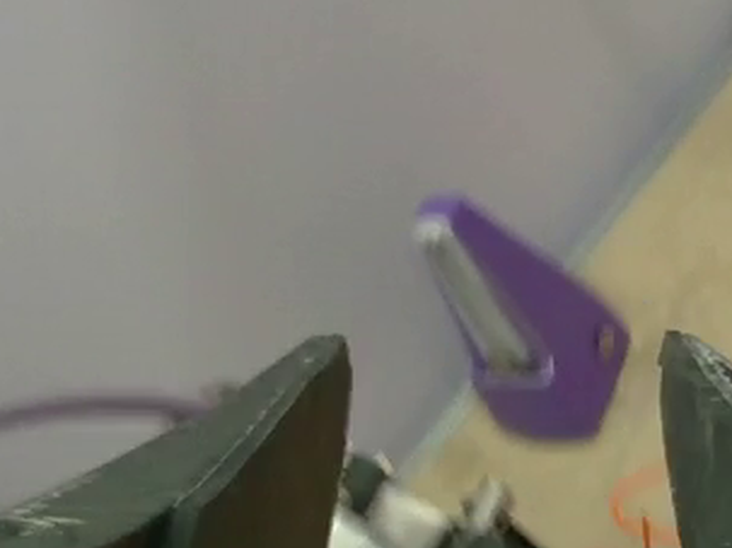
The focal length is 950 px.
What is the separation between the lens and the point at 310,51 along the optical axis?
0.729m

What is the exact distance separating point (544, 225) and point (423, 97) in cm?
18.2

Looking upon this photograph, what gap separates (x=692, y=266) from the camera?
742 millimetres

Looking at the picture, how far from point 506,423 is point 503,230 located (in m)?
0.167

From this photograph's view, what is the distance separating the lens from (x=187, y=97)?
697 mm

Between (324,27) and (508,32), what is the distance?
17.2cm

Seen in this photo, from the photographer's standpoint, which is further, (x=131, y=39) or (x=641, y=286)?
(x=641, y=286)

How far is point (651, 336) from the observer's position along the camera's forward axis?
0.723 metres

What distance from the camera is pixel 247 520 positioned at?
99mm

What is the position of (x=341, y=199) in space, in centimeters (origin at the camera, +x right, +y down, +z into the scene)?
(-1.8, -6.0, 77.4)

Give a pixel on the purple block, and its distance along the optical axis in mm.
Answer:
[525,324], 667 mm

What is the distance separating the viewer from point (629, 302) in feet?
2.500

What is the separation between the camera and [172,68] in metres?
0.686

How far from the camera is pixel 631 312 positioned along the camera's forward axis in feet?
2.474

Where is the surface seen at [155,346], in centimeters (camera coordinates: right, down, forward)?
(-15.3, 5.3, 73.6)

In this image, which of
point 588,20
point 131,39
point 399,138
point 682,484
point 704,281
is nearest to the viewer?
point 682,484

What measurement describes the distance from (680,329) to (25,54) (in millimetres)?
499

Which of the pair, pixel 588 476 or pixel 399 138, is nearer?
pixel 588 476
